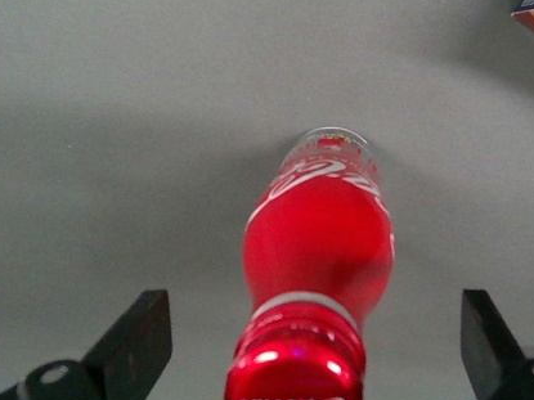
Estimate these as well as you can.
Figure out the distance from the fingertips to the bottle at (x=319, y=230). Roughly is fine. I estimate 1 in.
